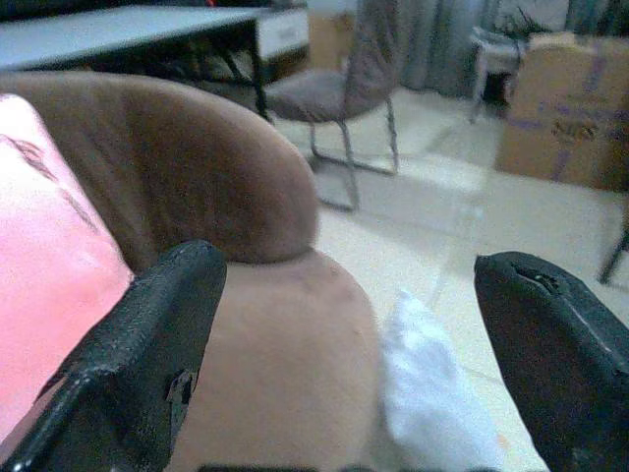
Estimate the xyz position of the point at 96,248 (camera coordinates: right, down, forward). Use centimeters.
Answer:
(-23.8, 1.4, 42.5)

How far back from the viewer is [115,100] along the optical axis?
2.195 ft

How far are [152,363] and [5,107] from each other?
49.0cm

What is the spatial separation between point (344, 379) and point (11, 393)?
0.372 metres

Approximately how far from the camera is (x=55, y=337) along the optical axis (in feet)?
1.175

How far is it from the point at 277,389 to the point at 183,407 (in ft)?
1.568

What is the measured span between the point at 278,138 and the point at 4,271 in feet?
1.544

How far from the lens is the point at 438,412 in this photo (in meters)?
0.584

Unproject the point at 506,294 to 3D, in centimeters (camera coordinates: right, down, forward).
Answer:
(4.0, 1.3, 8.5)

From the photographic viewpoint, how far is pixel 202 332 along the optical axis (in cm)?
8.6

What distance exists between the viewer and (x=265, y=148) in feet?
2.257

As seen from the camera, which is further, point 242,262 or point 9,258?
point 242,262

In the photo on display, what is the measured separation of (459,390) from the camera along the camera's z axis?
64.6 centimetres

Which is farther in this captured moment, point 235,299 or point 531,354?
point 235,299

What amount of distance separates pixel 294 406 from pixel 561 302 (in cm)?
48.8

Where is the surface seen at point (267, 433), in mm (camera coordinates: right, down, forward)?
(-62, 237, 476)

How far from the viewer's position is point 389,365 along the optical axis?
615mm

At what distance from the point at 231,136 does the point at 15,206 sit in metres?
0.375

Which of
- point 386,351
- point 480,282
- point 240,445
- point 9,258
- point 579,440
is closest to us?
point 579,440

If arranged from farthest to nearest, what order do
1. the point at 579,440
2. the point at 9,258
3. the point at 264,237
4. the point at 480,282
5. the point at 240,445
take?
the point at 264,237 > the point at 240,445 > the point at 9,258 > the point at 480,282 > the point at 579,440

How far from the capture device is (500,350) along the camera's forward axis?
0.090 meters

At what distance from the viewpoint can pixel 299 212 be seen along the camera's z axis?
28.24 inches

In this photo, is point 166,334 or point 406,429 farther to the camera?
point 406,429
